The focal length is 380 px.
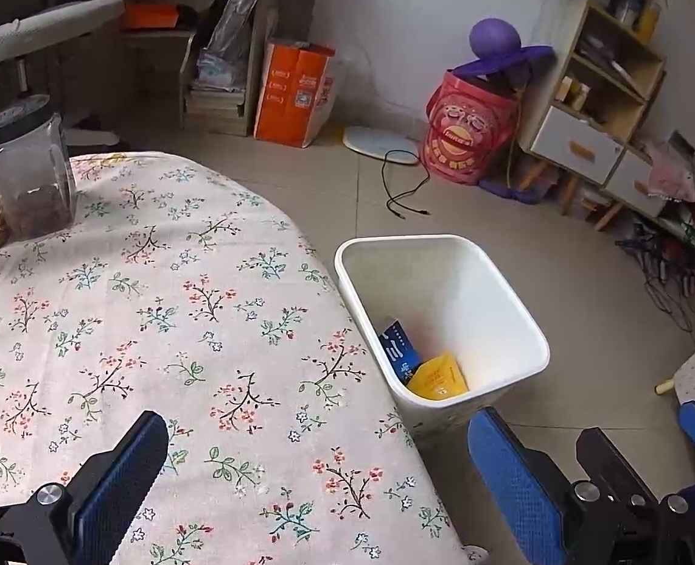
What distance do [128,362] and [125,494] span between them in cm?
24.1

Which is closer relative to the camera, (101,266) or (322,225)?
(101,266)

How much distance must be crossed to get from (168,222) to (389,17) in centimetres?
115.7

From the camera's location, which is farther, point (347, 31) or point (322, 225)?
point (347, 31)

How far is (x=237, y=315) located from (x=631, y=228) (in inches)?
67.52

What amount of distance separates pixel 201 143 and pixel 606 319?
1.36m

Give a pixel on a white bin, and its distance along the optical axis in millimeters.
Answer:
[502, 304], 459 millimeters

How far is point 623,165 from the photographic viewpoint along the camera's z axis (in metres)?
1.09

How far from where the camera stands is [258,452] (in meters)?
0.25

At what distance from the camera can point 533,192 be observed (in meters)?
1.29

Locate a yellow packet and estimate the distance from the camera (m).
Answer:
(439, 380), 0.493 m

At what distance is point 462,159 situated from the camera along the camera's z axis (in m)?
1.17

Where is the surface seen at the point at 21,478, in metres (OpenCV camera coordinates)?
(-0.249, 0.147, 0.175)

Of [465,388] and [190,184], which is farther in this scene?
[465,388]

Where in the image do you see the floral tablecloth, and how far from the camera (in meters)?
(113,334), 0.289 meters

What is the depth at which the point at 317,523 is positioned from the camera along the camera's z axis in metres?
0.23

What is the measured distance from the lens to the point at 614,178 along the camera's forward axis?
113.7 cm

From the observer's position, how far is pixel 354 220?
0.94 metres

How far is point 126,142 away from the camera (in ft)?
3.09

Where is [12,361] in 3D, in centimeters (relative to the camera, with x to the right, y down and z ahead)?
(-30.7, 6.7, 23.6)

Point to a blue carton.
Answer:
(397, 355)
